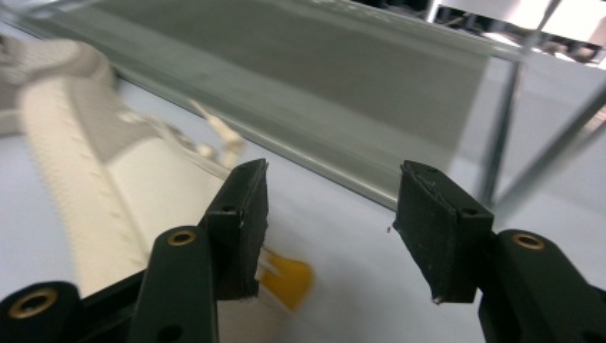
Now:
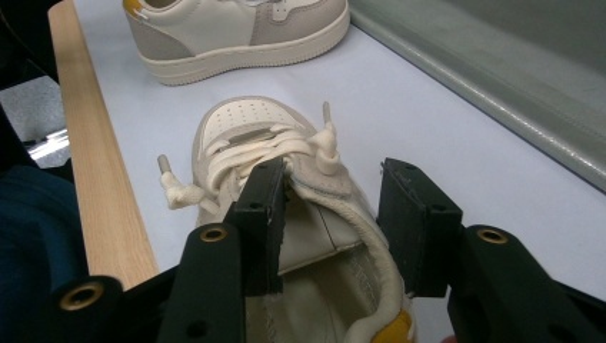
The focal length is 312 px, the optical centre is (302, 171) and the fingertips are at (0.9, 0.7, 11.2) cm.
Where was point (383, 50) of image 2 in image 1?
[154, 98]
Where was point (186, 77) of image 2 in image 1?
out of view
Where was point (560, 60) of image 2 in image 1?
[293, 90]
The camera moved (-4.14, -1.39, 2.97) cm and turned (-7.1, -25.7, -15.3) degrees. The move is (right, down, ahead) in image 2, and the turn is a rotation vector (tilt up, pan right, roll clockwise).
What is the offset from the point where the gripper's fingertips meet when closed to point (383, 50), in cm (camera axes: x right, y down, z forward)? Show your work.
Match in image 1: (154, 98)
Lens distortion: small
With the camera's turn undone = (154, 98) rotated by (7.1, 25.7, 15.3) degrees = (327, 47)
Shift in x = 327 - 383 = -56 px
Pixels from centre = 327 - 302 = 25 px
Depth = (focal length * move right - pixels from centre * move ahead) / shift = (312 * (-4.14) - 25 * 2.97) / (-56) = (-1291.68 - 74.25) / (-56) = -1365.93 / (-56) = 24.4 cm
Right of the camera = (x - centre x) * depth / focal length = (383 - 302) * 24.4 / 312 = 6.3 cm
Down from the camera = (y - centre y) * depth / focal length = (50 - 171) * 24.4 / 312 = -9.5 cm
From the fingertips = (right, down, depth) - fingertips = (6.3, -9.5, 24.4) - (0.9, 0.7, 11.2) = (5.4, -10.2, 13.2) cm
Between the fingers? no
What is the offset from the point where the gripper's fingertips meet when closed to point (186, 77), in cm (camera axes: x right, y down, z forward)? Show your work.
Match in image 1: out of view, so can't triangulate
Estimated depth ≈ 23.1 cm
Right of the camera = (x - centre x) * depth / focal length = (186 - 302) * 23.1 / 312 = -8.6 cm
Down from the camera = (y - centre y) * depth / focal length = (77 - 171) * 23.1 / 312 = -7.0 cm
From the fingertips = (right, down, depth) - fingertips = (-8.6, -7.0, 23.1) - (0.9, 0.7, 11.2) = (-9.5, -7.7, 11.9) cm
Between the fingers? no
